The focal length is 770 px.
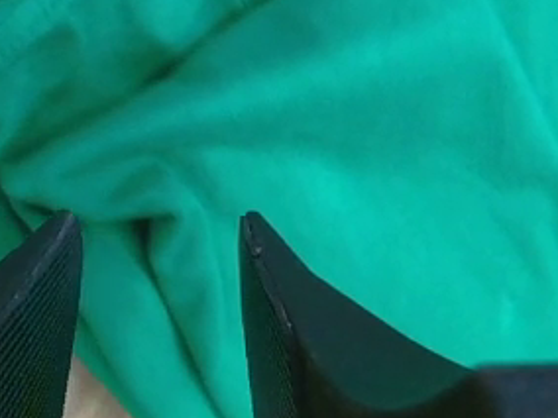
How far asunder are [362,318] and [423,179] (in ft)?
0.413

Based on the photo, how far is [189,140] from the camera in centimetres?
17.1

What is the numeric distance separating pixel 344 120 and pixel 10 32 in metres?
0.082

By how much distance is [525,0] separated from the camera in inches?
9.26

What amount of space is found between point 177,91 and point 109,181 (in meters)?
0.025

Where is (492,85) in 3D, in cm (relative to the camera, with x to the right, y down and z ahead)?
(5.5, -3.3, 20.6)

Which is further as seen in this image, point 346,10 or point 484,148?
point 484,148

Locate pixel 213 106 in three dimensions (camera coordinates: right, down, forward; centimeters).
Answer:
(-1.5, -2.3, 16.9)

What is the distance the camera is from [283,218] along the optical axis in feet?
0.638

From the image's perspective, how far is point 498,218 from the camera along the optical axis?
238mm

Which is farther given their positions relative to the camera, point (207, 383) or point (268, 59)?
point (207, 383)

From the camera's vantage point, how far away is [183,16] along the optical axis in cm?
18.3

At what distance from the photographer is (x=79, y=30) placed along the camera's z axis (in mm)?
164

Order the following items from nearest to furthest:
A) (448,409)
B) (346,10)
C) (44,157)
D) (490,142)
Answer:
1. (448,409)
2. (44,157)
3. (346,10)
4. (490,142)

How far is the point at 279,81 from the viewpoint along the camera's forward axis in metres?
0.173

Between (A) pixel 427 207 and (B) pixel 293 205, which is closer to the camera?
(B) pixel 293 205

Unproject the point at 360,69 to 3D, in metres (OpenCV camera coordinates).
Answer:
(0.019, -0.033, 0.182)

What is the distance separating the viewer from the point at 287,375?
0.272ft

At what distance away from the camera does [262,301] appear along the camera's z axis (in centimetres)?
10.5

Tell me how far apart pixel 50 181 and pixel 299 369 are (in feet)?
0.314

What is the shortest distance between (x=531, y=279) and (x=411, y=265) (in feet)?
0.168

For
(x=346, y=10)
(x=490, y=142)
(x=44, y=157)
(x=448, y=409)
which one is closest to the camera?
(x=448, y=409)
